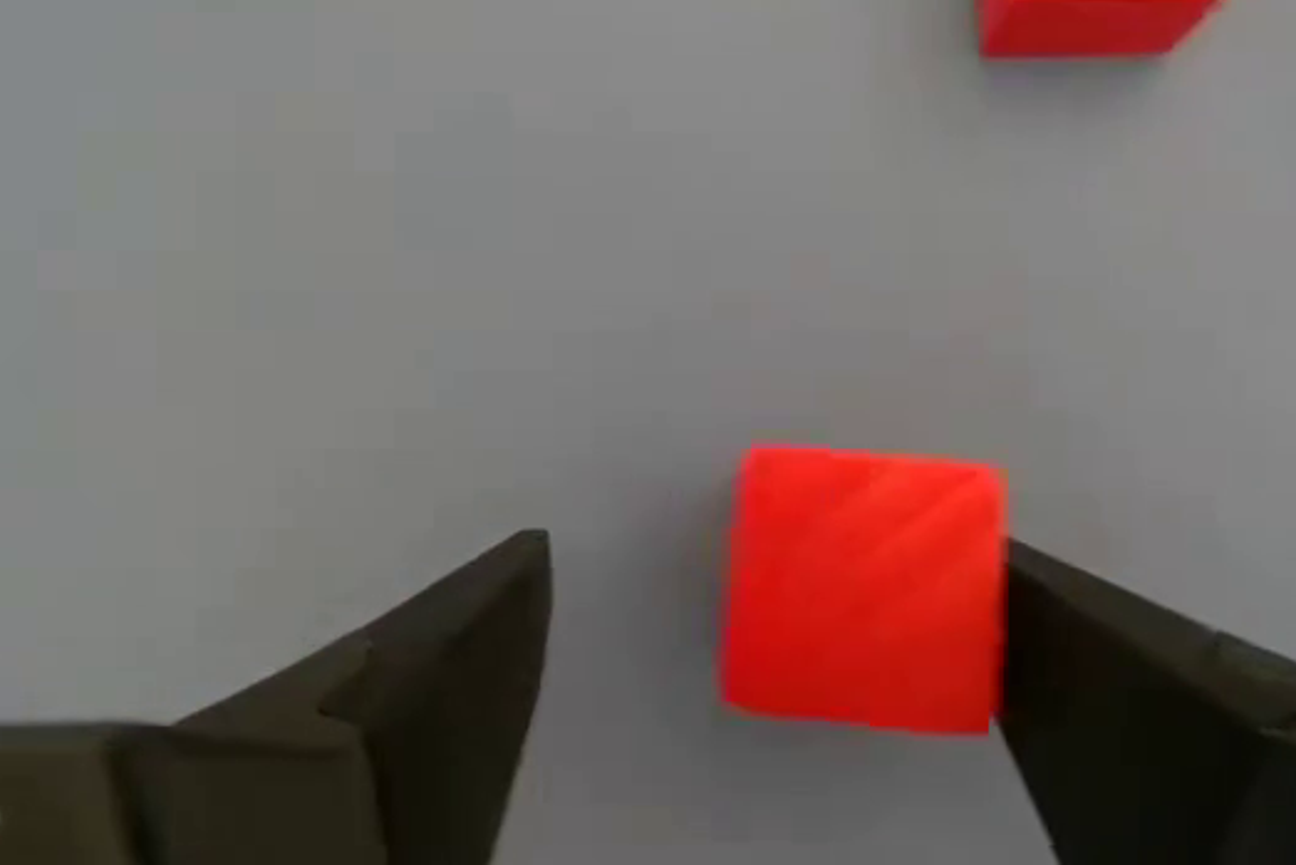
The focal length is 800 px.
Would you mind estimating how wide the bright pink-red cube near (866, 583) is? Maybe 2.8 centimeters.
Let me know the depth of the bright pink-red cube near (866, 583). The depth is 8.2 centimeters.
